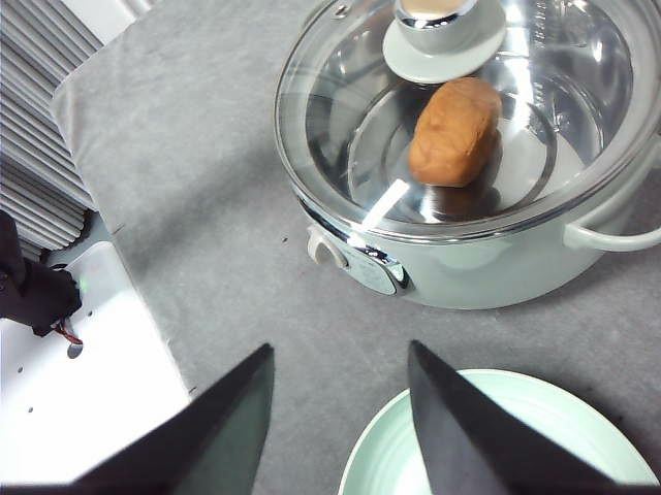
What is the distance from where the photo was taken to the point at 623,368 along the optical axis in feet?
1.04

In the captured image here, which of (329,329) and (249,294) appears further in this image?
(249,294)

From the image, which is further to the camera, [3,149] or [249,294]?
[3,149]

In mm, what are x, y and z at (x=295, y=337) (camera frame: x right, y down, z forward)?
(-38, 80, 408)

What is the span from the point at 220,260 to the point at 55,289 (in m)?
0.18

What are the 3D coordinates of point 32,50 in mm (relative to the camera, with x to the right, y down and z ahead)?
(-873, -560, 1328)

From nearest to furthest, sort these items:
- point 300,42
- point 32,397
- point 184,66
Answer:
point 300,42
point 32,397
point 184,66

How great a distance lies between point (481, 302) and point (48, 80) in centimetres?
154.8

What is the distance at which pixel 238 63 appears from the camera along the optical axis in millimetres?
589

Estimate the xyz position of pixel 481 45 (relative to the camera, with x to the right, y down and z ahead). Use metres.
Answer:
(0.077, -0.109, 0.256)

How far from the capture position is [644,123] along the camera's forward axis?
24.3 centimetres

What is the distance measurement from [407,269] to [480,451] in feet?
0.72

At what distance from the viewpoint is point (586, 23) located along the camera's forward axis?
1.020ft

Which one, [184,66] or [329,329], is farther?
[184,66]

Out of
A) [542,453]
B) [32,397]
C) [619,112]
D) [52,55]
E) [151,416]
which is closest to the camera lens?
[542,453]

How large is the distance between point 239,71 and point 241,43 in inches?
1.94

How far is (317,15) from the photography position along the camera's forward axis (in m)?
0.35

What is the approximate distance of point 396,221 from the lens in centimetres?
27.2

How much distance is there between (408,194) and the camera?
37.7 centimetres

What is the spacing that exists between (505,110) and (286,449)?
0.33 meters

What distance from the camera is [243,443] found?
0.09 m

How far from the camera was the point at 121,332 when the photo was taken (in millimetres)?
471

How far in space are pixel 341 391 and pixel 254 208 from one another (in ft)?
0.69
